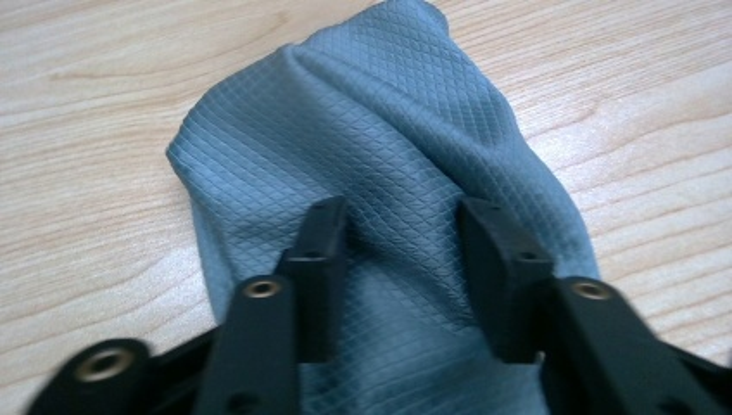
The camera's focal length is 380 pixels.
The grey-blue waffle-textured cloth at (380, 156) is less than 50 millimetres from camera, true? Return a boolean. False
What's the distance to the spot at pixel (458, 114) from the camera position? Reply in plain English. Close to 102 millimetres.
Looking at this photo, is the spot at pixel (477, 33) or the spot at pixel (168, 312) farther from where the picture was taken? Reply in plain English. The more distant is the spot at pixel (477, 33).
If you stretched a string from the spot at pixel (283, 21) straight to the grey-blue waffle-textured cloth at (380, 156), how long would it be? Reply in plain English. Approximately 104 millimetres.
Given the spot at pixel (157, 322) and the spot at pixel (283, 21), return the one closer to the camera. Reply in plain English. The spot at pixel (157, 322).
Checking: how far is the spot at pixel (425, 324) from my camera right now? Reply in plain English. 91 millimetres, roughly.
I want to know how far the spot at pixel (660, 121) is from the camera. Reply in plain English. The camera is 133 millimetres from the spot at pixel (660, 121).
